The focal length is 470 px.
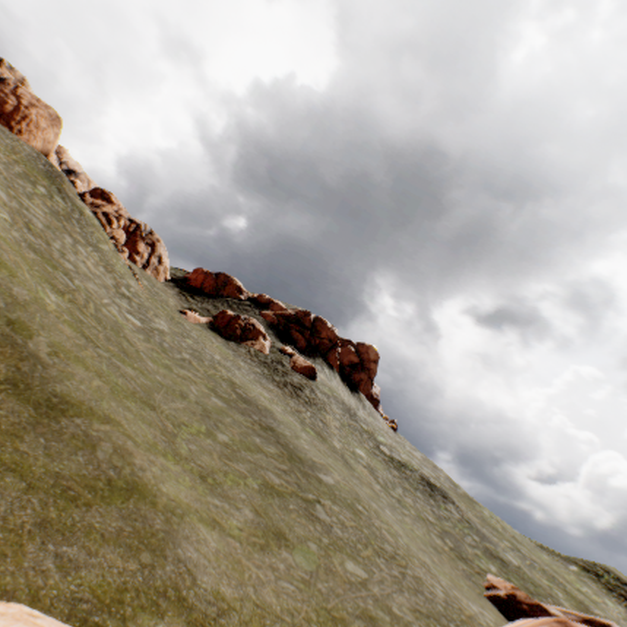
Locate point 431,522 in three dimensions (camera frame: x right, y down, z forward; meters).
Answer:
(8.64, 15.13, 34.79)

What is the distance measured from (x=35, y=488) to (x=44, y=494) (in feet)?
0.73

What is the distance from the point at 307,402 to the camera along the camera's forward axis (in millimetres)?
41352

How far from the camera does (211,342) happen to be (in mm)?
41580

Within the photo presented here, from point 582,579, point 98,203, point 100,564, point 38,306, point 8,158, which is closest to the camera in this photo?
point 100,564

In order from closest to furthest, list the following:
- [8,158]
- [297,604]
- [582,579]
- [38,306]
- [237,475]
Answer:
1. [297,604]
2. [38,306]
3. [237,475]
4. [8,158]
5. [582,579]

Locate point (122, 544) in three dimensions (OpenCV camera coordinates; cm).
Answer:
(-412, 495, 1041)

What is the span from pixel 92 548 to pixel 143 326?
2118 centimetres

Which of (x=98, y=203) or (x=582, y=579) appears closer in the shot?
(x=98, y=203)

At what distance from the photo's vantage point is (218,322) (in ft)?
159

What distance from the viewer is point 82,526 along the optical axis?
1017cm

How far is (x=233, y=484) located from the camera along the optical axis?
1771 centimetres

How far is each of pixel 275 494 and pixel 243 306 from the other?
39924 mm

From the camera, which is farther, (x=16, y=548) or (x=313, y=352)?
(x=313, y=352)

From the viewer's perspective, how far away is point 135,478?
41.8 ft

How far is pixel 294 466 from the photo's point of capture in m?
23.4

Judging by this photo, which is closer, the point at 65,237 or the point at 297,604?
the point at 297,604

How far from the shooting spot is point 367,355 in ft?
218

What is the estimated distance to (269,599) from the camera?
12477 mm

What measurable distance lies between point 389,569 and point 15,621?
600 inches

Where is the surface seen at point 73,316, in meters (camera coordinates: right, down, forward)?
(-10.38, 0.09, 20.44)

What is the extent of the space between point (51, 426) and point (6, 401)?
1.26 m

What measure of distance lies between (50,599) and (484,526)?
146 feet
